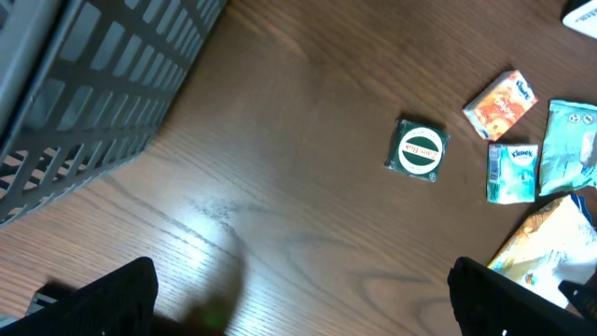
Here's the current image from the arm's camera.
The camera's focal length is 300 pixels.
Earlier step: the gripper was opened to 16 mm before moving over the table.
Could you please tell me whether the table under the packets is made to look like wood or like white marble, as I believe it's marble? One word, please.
Wood

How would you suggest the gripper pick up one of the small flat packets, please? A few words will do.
Gently, pinching it by the edges.

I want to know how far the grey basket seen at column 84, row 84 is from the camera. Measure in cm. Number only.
15.2

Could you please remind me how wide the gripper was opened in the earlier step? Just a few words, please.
16 mm

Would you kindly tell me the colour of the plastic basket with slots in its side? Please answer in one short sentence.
The basket is grey.

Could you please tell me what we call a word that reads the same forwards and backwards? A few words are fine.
It's a palindrome.

